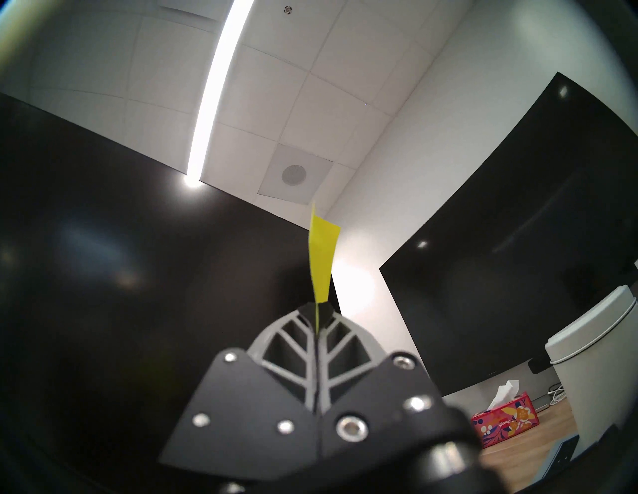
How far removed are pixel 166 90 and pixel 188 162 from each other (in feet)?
2.06

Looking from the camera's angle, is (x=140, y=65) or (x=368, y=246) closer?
(x=140, y=65)

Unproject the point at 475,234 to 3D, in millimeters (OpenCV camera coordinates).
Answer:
(873, -58, 1266)

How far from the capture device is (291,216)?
9.284 feet

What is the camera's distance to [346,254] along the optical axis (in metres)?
2.47

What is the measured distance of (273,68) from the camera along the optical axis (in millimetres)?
1611

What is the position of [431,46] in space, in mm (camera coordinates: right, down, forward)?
(922, -1602, 1667)

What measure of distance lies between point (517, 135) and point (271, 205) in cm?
218.6

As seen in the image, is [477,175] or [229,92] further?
[229,92]

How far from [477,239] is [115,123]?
2645 millimetres

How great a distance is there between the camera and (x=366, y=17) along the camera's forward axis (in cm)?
144.5

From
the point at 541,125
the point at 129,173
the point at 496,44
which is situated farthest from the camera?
the point at 496,44

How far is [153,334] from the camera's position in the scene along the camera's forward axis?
0.18 m

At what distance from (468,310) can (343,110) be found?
1779 mm

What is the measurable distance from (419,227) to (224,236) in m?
1.69

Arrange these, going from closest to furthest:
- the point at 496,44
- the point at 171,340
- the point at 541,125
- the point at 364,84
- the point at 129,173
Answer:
the point at 171,340 < the point at 129,173 < the point at 541,125 < the point at 496,44 < the point at 364,84

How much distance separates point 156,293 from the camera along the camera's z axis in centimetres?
19.7

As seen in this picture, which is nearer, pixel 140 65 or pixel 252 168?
pixel 140 65

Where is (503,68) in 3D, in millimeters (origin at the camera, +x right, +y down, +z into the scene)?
(1190, -1135, 1238)

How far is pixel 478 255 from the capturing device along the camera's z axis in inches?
48.67

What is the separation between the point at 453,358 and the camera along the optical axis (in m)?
1.27

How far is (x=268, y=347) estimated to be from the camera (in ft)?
0.29

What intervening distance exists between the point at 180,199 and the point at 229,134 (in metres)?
1.95
